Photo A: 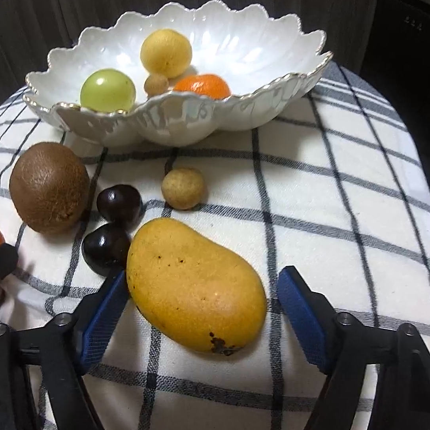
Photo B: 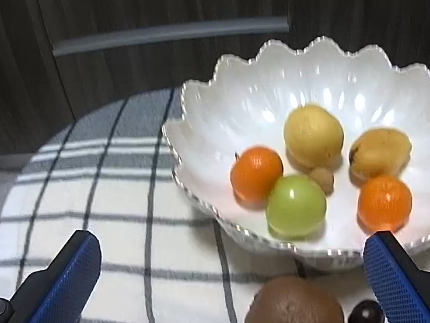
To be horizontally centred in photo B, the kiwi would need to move left.
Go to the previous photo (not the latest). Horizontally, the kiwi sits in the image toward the left.
